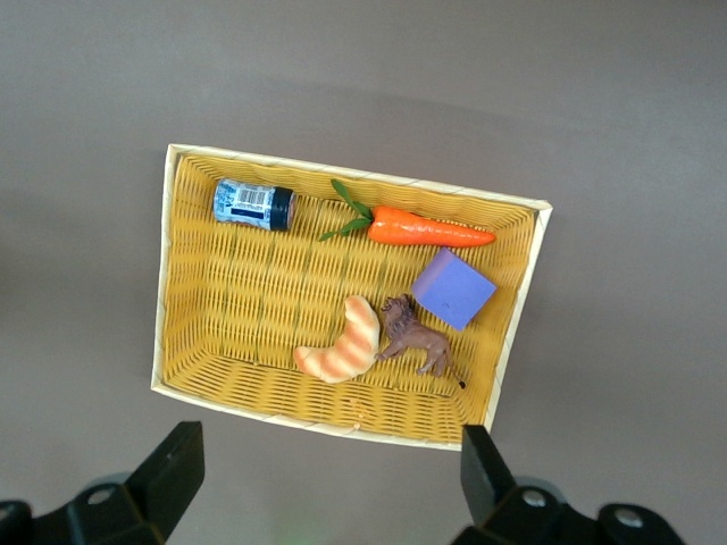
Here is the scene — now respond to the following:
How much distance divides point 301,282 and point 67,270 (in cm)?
29.1

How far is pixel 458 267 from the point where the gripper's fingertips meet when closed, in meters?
0.32

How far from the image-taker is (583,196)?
1.635 ft

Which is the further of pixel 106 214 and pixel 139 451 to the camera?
pixel 139 451

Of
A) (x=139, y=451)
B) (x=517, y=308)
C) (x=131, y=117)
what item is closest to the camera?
(x=517, y=308)

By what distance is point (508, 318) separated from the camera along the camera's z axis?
1.536ft

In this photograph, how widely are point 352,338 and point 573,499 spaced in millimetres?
375

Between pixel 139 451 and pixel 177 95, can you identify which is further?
pixel 139 451

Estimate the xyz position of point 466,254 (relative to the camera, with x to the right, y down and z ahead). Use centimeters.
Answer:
(11.7, -2.3, 51.5)

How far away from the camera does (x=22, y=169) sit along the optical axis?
0.51 metres

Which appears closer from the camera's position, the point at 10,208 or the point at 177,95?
the point at 177,95

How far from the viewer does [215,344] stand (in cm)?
55.1

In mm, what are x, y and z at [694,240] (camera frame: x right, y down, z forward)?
(381, -40, 505)

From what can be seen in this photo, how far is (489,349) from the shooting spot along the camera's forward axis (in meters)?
0.49

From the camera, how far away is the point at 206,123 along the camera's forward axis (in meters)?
0.49

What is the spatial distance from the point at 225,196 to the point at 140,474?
37.7 cm

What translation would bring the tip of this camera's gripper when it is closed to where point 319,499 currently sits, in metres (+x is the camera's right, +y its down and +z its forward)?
(-0.053, 0.247, 0.432)

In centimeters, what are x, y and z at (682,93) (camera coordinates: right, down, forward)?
(34.2, -19.6, 47.2)

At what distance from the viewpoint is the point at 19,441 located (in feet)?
1.94

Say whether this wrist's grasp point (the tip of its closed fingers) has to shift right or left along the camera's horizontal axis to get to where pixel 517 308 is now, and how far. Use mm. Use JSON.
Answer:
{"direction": "right", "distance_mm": 169}

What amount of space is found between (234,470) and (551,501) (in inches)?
22.67

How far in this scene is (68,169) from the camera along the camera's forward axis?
0.51 metres

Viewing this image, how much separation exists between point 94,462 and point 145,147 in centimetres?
43.1

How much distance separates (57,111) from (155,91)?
117 millimetres

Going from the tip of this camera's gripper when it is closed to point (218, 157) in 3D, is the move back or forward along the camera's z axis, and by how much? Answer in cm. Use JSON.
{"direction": "forward", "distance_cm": 27.4}

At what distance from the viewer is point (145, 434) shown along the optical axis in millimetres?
583

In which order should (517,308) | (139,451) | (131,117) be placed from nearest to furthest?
(517,308), (131,117), (139,451)
